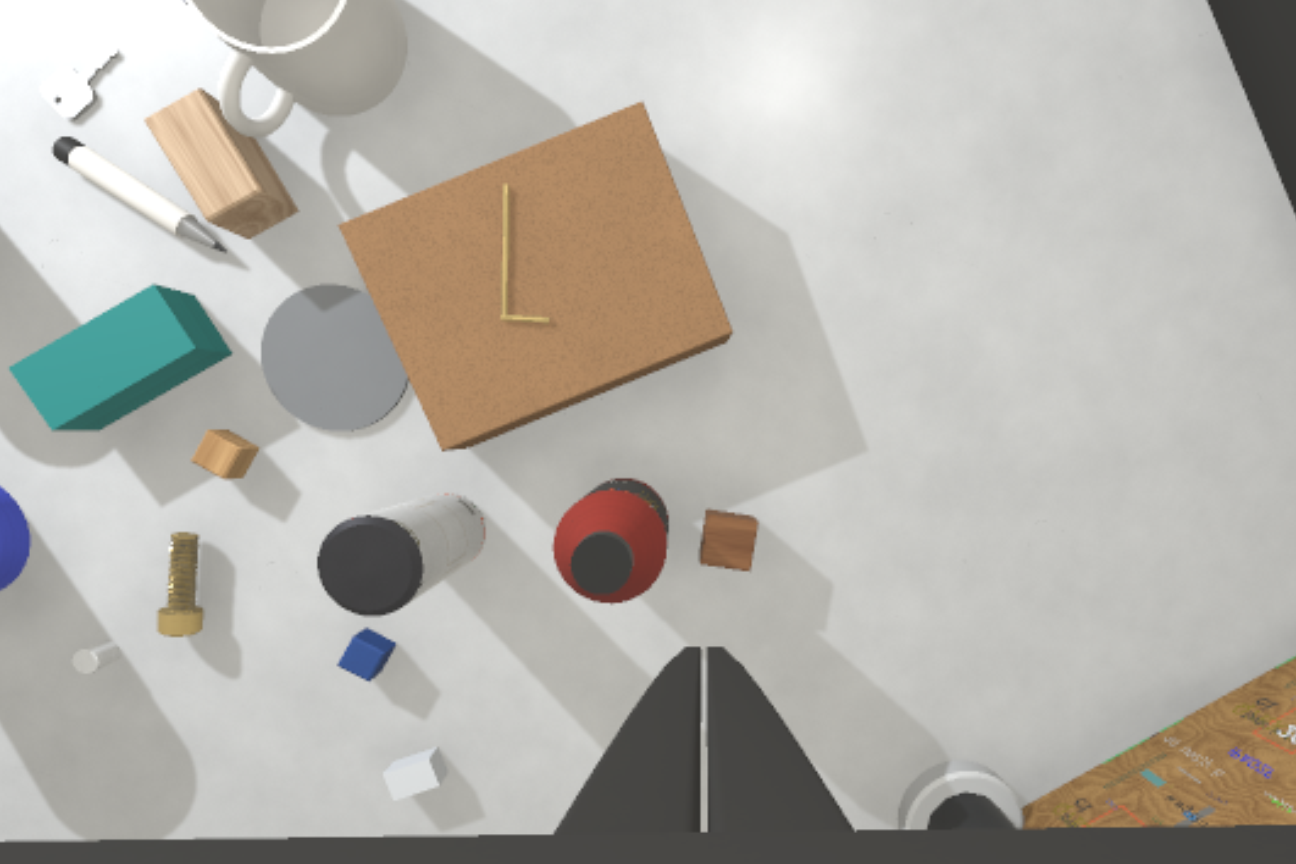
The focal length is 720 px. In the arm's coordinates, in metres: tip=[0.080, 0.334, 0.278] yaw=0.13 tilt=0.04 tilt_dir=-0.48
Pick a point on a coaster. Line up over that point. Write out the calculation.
Coaster: pixel (333, 360)
Going straight down, the gripper lands at: (684, 496)
Offset right in the image ≈ -0.233 m
Offset up in the image ≈ 0.092 m
Image right, in the arm's axes = (cos(yaw), sin(yaw)) = (cos(0.13), sin(0.13)) = (0.992, 0.130)
Image up, in the arm's axes = (-sin(yaw), cos(yaw)) = (-0.130, 0.992)
Move = offset right × image right + offset up × image up = -0.233 × (0.992, 0.130) + 0.092 × (-0.130, 0.992) = (-0.243, 0.061) m
New position = tip + move = (0.080, 0.334) + (-0.243, 0.061) = (-0.163, 0.395) m
Distance to move = √((-0.243)² + 0.061²) = 0.251 m
Already lined up (within 0.02 m)? 0.251 ≥ 0.02, so no
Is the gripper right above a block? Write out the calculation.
Block: pixel (728, 540)
Going straight down, the gripper lands at: (684, 496)
Offset right in the image ≈ 0.029 m
Offset up in the image ≈ -0.026 m
Image right, in the arm's axes = (cos(yaw), sin(yaw)) = (cos(0.13), sin(0.13)) = (0.992, 0.130)
Image up, in the arm's axes = (-sin(yaw), cos(yaw)) = (-0.130, 0.992)
Move = offset right × image right + offset up × image up = 0.029 × (0.992, 0.130) + (-0.026) × (-0.130, 0.992) = (0.032, -0.022) m
New position = tip + move = (0.080, 0.334) + (0.032, -0.022) = (0.112, 0.312) m
Distance to move = √(0.032² + (-0.022)²) = 0.039 m
Lined up (within 0.02 m)? 0.039 ≥ 0.02, so no
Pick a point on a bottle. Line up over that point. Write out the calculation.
Bottle: pixel (606, 550)
Going straight down, the gripper lands at: (684, 496)
Offset right in the image ≈ -0.040 m
Offset up in the image ≈ -0.011 m
Image right, in the arm's axes = (cos(yaw), sin(yaw)) = (cos(0.13), sin(0.13)) = (0.992, 0.130)
Image up, in the arm's axes = (-sin(yaw), cos(yaw)) = (-0.130, 0.992)
Move = offset right × image right + offset up × image up = -0.040 × (0.992, 0.130) + (-0.011) × (-0.130, 0.992) = (-0.038, -0.016) m
New position = tip + move = (0.080, 0.334) + (-0.038, -0.016) = (0.042, 0.318) m
Distance to move = √((-0.038)² + (-0.016)²) = 0.041 m
Already lined up (within 0.02 m)? 0.041 ≥ 0.02, so no
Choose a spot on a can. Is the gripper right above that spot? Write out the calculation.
Can: pixel (399, 552)
Going straight down, the gripper lands at: (684, 496)
Offset right in the image ≈ -0.147 m
Offset up in the image ≈ -0.015 m
Image right, in the arm's axes = (cos(yaw), sin(yaw)) = (cos(0.13), sin(0.13)) = (0.992, 0.130)
Image up, in the arm's axes = (-sin(yaw), cos(yaw)) = (-0.130, 0.992)
Move = offset right × image right + offset up × image up = -0.147 × (0.992, 0.130) + (-0.015) × (-0.130, 0.992) = (-0.144, -0.034) m
New position = tip + move = (0.080, 0.334) + (-0.144, -0.034) = (-0.064, 0.300) m
Distance to move = √((-0.144)² + (-0.034)²) = 0.148 m
Lined up (within 0.02 m)? 0.148 ≥ 0.02, so no
